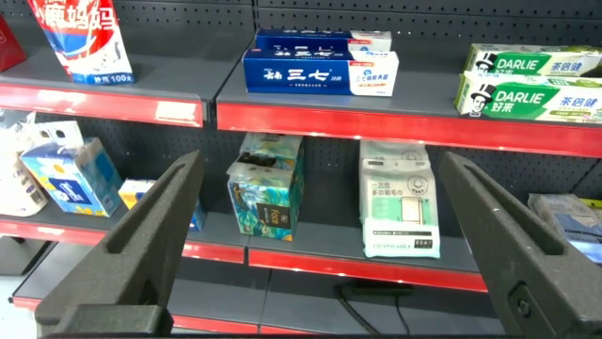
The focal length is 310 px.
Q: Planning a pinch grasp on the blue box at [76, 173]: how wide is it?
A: Close to 6.6 inches.
